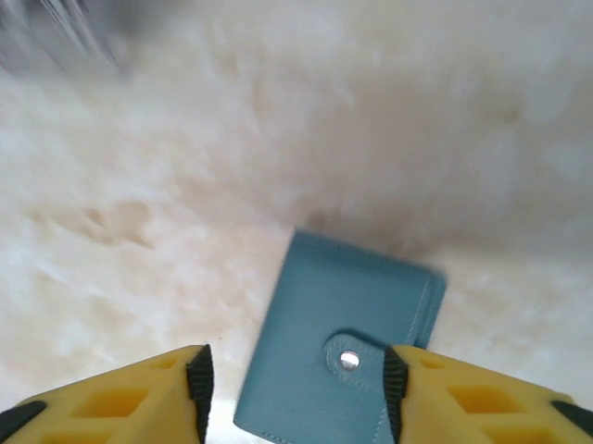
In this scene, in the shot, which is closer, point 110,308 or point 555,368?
point 555,368

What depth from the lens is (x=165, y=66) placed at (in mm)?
209

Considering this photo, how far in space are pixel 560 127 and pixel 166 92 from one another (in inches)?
8.40

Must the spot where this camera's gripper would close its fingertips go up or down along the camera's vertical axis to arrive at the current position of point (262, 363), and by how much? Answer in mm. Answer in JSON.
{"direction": "down", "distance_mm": 35}

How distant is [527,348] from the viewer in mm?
183

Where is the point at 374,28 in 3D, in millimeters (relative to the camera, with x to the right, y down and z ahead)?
(43, -108, 198)

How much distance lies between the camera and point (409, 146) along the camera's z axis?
0.193 m

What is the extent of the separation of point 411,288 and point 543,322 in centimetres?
7.1

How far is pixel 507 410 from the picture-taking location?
0.211 ft

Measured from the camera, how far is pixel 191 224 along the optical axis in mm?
204

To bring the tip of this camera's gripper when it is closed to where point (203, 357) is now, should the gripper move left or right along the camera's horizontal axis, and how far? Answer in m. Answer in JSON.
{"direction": "left", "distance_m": 0.023}

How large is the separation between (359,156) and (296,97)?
48 millimetres

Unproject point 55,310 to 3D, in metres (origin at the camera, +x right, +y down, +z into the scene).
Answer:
(-0.140, 0.049, 0.210)

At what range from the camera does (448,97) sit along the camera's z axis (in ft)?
0.630

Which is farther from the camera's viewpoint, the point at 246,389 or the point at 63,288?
the point at 63,288

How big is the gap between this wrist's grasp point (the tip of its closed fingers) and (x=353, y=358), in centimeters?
9.3

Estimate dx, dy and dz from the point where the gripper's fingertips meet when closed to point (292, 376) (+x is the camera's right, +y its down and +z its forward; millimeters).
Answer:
(-3, 40, 88)

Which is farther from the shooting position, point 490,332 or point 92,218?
point 92,218

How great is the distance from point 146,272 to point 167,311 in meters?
0.025

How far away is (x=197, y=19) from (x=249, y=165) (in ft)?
0.299

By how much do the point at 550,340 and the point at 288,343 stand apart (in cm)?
13.2

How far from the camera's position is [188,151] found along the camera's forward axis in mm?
206

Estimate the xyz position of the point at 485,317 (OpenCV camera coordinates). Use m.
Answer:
(0.097, 0.047, 0.185)

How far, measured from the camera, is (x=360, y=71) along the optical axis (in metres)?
0.197

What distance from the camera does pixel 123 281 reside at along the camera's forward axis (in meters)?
0.206
